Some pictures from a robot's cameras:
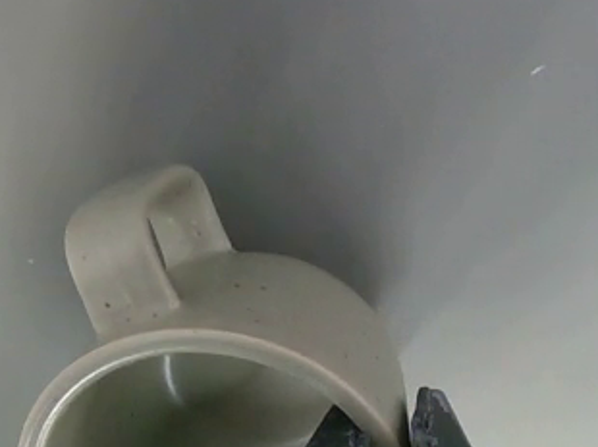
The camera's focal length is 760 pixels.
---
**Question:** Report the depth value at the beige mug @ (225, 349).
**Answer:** About 11.6 cm.

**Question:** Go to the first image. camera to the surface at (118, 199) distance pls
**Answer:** About 12.7 cm.

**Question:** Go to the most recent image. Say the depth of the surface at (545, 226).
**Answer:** About 15.6 cm.

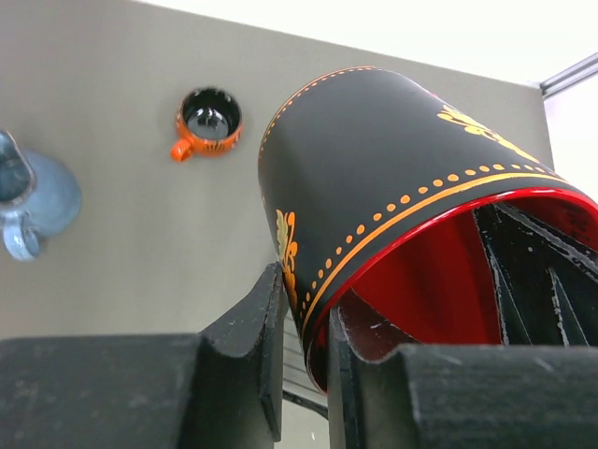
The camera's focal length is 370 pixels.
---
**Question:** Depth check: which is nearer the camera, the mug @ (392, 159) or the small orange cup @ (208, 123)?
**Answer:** The mug.

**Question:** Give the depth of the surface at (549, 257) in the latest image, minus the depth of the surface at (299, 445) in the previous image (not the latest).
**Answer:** -4.4 cm.

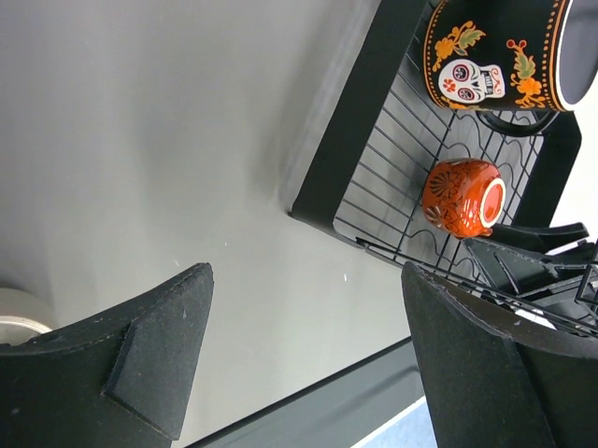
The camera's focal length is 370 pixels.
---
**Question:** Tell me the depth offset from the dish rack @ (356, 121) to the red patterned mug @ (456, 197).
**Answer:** About 8.4 cm.

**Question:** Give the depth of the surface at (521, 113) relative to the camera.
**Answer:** About 48.7 cm.

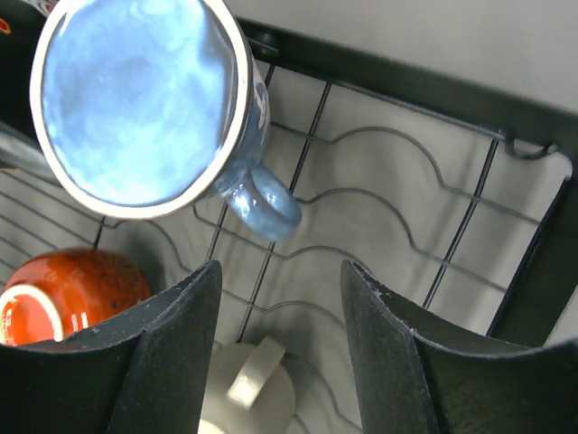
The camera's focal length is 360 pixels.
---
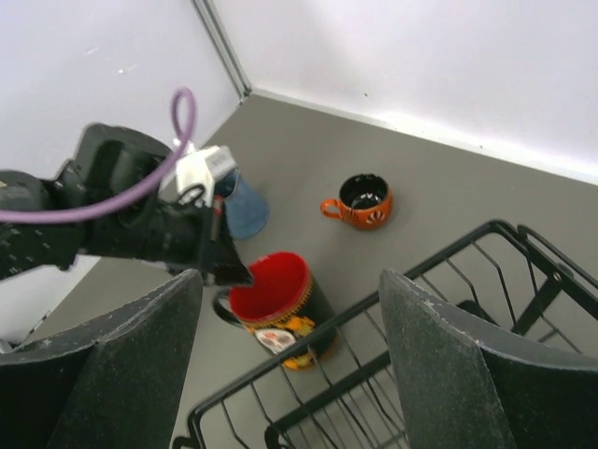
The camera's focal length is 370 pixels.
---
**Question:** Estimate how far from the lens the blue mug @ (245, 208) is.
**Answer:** About 59.8 cm.

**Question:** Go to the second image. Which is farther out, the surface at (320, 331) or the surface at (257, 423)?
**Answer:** The surface at (320, 331).

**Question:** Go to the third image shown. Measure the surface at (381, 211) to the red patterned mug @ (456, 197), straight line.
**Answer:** About 7.2 cm.

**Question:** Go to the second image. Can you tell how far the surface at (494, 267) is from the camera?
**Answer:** About 14.4 cm.

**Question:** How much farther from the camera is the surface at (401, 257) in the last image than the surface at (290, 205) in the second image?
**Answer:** 40.9 cm.

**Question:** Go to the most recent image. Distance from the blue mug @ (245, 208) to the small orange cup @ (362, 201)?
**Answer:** About 19.0 cm.

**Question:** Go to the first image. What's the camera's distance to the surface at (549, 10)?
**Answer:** About 13.7 cm.

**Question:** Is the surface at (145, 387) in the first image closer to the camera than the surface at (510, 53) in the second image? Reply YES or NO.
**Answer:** YES.

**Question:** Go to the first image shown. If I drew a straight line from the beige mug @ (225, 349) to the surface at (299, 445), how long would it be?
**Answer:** About 5.8 cm.

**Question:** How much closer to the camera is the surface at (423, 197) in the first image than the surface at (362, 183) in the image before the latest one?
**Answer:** 4.0 cm.

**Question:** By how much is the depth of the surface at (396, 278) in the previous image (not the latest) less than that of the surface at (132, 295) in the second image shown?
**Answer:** 23.6 cm.

